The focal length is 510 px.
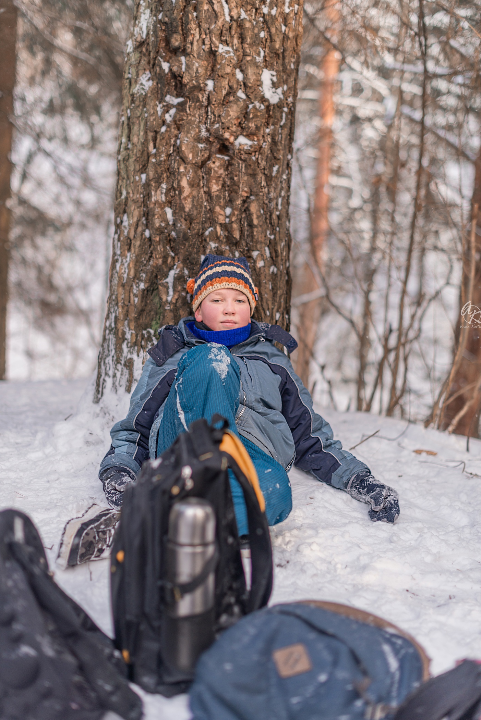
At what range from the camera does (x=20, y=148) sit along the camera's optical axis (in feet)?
23.8

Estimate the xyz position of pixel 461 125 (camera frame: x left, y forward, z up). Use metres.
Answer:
(-1.60, 3.72, 1.70)

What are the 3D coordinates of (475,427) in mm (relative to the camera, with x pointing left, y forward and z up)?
(-2037, 4468, -585)

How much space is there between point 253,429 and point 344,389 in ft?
36.7

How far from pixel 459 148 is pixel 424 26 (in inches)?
32.3

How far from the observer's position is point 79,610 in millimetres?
1198

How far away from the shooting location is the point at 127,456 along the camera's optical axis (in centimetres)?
208

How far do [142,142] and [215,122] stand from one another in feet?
1.29

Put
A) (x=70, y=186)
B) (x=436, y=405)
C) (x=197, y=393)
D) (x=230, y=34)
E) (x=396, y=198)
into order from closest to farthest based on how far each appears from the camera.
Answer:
(x=197, y=393) → (x=230, y=34) → (x=436, y=405) → (x=396, y=198) → (x=70, y=186)

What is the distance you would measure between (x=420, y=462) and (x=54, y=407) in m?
2.39

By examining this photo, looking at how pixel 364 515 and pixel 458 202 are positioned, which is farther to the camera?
pixel 458 202

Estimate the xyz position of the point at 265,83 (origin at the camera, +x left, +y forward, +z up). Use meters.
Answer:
(-0.12, 2.60, 1.40)

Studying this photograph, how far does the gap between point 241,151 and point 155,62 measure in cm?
62

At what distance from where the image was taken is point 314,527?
1.94 metres

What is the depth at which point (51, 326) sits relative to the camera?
8287 mm

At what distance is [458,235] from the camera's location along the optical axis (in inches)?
187

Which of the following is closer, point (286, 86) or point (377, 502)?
point (377, 502)

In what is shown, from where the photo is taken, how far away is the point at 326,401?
13.5m

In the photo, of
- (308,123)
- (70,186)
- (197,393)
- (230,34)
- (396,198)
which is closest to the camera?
(197,393)

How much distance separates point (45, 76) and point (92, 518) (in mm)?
6543

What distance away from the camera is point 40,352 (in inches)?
636

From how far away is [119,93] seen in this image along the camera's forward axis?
6195mm

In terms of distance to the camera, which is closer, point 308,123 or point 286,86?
point 286,86
